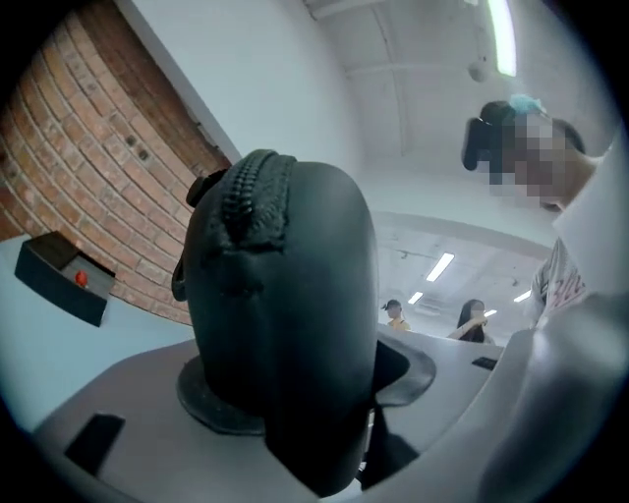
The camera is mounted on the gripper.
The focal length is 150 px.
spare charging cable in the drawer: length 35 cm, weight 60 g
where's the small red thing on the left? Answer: It's in the dark open-topped box.
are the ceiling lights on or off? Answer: on
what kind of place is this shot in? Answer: indoor room with a brick wall
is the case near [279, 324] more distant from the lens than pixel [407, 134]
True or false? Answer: false
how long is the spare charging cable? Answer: The spare charging cable is 35 cm long.
